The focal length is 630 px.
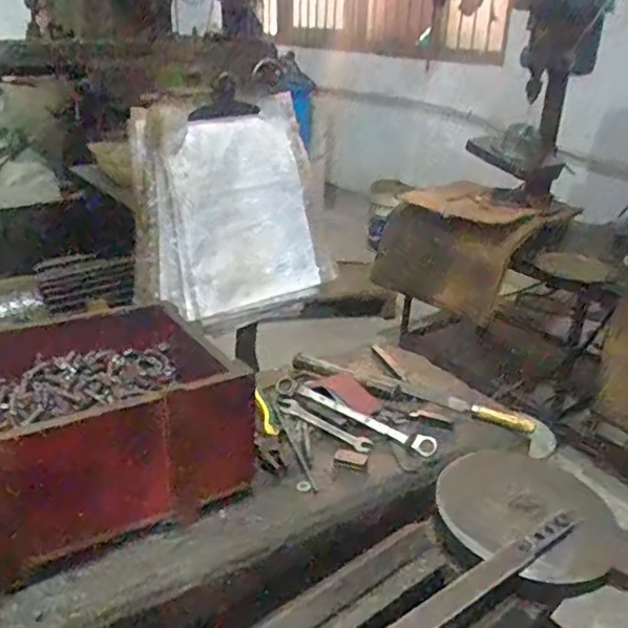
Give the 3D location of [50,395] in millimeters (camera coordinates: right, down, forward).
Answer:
(-299, 93, 715)

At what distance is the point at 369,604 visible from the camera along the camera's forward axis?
620 mm

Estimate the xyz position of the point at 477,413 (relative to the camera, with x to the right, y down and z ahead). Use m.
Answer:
(0.231, 0.140, 0.890)

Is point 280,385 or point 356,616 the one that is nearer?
point 356,616

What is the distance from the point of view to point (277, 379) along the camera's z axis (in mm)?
969

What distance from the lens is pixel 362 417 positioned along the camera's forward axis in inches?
34.42

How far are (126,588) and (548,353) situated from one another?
72.2cm

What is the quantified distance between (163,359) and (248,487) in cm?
20.7

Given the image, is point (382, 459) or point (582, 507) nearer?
point (582, 507)

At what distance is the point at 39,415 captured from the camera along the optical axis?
695 mm

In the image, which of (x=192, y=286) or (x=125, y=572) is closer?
(x=125, y=572)

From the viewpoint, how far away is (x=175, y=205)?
914 mm

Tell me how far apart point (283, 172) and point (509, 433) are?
0.53 m

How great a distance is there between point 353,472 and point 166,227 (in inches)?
16.97

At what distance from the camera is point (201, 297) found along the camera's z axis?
926mm

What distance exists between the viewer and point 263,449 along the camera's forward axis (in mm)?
792

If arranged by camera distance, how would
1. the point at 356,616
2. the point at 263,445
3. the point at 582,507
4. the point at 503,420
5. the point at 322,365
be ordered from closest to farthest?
1. the point at 356,616
2. the point at 582,507
3. the point at 263,445
4. the point at 503,420
5. the point at 322,365

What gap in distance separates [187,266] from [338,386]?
0.923 feet

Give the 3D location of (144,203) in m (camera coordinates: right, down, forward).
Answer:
(-0.242, -0.158, 0.896)

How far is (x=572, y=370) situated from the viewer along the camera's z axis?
1.00 meters

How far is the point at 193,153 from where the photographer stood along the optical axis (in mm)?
936

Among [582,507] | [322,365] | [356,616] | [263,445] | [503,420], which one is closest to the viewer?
[356,616]

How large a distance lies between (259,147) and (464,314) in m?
0.43
